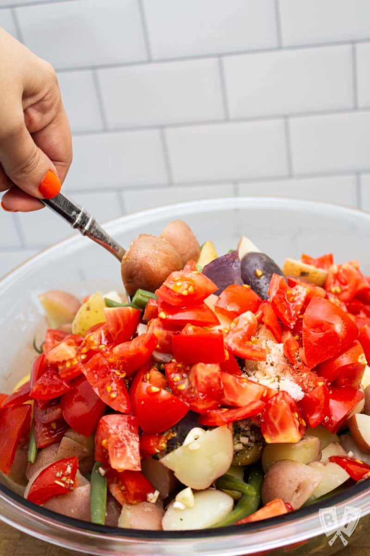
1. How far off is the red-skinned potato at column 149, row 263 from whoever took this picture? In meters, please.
0.61 meters
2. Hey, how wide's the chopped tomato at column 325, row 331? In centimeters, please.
3 centimeters
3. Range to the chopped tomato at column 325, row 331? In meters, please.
0.55 meters
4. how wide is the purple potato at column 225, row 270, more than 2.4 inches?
no
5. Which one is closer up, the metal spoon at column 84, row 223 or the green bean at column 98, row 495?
the green bean
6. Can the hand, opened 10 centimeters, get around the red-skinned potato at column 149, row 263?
yes
